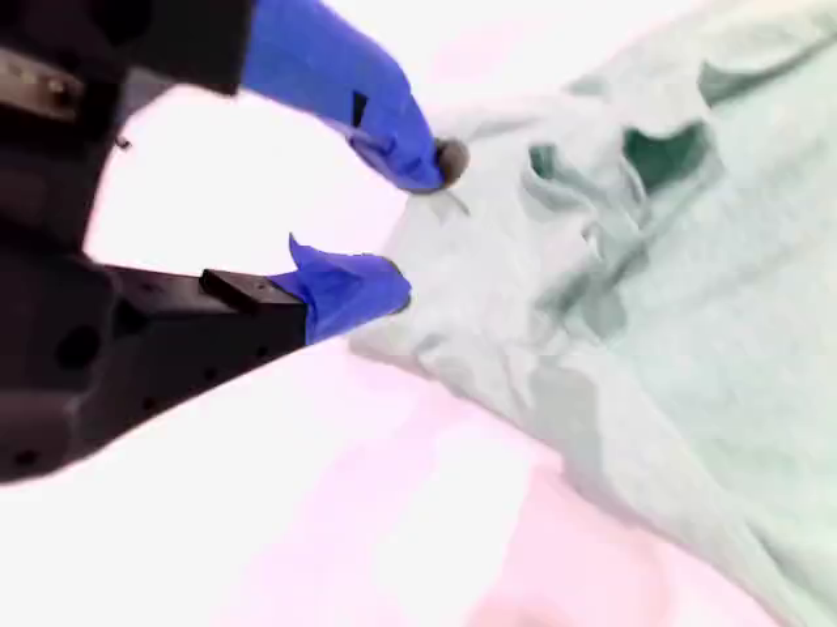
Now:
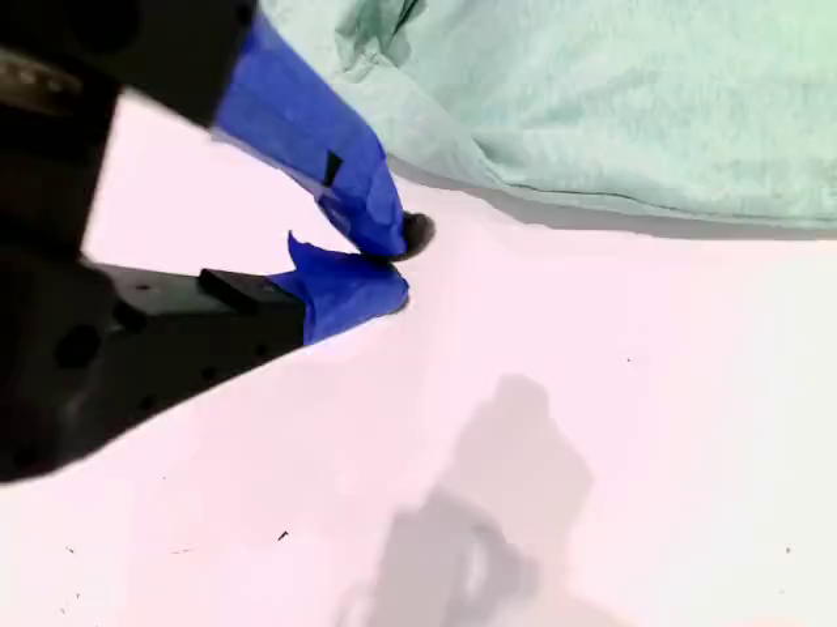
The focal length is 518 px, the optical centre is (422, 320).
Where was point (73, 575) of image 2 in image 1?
out of view
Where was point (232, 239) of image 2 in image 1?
[353, 443]
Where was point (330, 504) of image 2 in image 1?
out of view
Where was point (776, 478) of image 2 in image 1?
out of view
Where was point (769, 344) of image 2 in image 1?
out of view
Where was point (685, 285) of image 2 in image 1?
out of view
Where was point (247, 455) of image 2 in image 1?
out of view
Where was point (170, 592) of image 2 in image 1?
out of view
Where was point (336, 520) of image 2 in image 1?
out of view
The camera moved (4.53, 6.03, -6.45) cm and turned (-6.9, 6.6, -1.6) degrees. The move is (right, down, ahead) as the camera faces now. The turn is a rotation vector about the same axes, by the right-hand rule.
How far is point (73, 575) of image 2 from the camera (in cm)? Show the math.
Same point in image 1: out of view, so can't triangulate
Depth ≈ 24.6 cm
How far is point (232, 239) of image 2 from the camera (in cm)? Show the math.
Same point in image 1: (353, 443)
Lens distortion: small
Corrected for the turn = (353, 443) rotated by (6.9, -6.6, 1.6) degrees = (291, 378)
Disparity in y = 378 - 239 = 139 px
Pixels from centre = 378 - 320 = 58 px
Depth = (focal length * move down - pixels from centre * move ahead) / disparity = (518 * 6.03 - 58 * (-6.45)) / 139 = (3123.54 - (-374.1)) / 139 = 3497.64 / 139 = 25.2 cm
